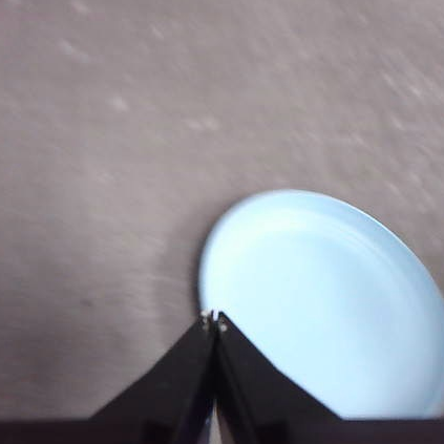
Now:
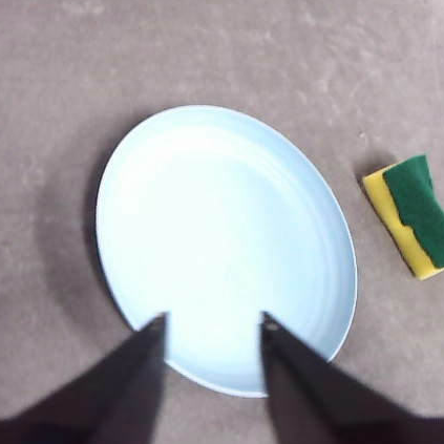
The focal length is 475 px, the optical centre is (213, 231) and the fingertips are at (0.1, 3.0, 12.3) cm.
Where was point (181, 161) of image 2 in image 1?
[276, 237]
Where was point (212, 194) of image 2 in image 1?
[305, 266]
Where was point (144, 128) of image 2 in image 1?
[243, 209]
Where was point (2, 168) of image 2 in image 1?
[132, 238]
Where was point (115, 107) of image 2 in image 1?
[224, 195]
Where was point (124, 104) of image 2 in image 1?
[231, 192]
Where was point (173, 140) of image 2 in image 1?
[270, 219]
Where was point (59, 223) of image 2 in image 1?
[171, 282]
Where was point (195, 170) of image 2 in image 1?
[289, 245]
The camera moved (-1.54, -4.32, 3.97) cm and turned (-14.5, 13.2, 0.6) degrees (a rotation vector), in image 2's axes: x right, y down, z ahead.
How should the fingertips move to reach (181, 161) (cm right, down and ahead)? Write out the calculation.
Match in image 1: (276, 237)
Lens distortion: small
Without the rotation = (276, 237) rotated by (14.5, -13.2, -0.6) degrees = (165, 114)
Disparity in y = 114 - 161 = -47 px
Pixels from centre = 114 - 231 = -117 px
Depth = (focal length × move down - pixels from centre × move ahead) / disparity = (475 × (-4.32) - (-117) × 3.97) / (-47) = (-2052 - (-464.49)) / (-47) = -1587.51 / (-47) = 33.8 cm
Right of the camera = (x - centre x) × depth / focal length = (181 - 213) × 33.8 / 475 = -2.3 cm
Down from the camera = (y - centre y) × depth / focal length = (161 - 231) × 33.8 / 475 = -5.0 cm
From the fingertips = (right, down, depth) - fingertips = (-2.3, -5.0, 33.8) - (0.1, 3.0, 12.3) = (-2.4, -8.0, 21.5) cm
Would the fingertips close on that exact spot? no
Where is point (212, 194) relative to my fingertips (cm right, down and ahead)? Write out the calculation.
Match in image 1: (305, 266)
Lens distortion: small
Without the rotation = (305, 266) rotated by (14.5, -13.2, -0.6) degrees = (194, 144)
Disparity in y = 144 - 194 = -50 px
Pixels from centre = 144 - 231 = -87 px
Depth = (focal length × move down - pixels from centre × move ahead) / disparity = (475 × (-4.32) - (-87) × 3.97) / (-50) = (-2052 - (-345.39)) / (-50) = -1706.61 / (-50) = 34.1 cm
Right of the camera = (x - centre x) × depth / focal length = (212 - 213) × 34.1 / 475 = -0.1 cm
Down from the camera = (y - centre y) × depth / focal length = (194 - 231) × 34.1 / 475 = -2.7 cm
From the fingertips = (right, down, depth) - fingertips = (-0.1, -2.7, 34.1) - (0.1, 3.0, 12.3) = (-0.2, -5.7, 21.8) cm
Would the fingertips close on that exact spot? no
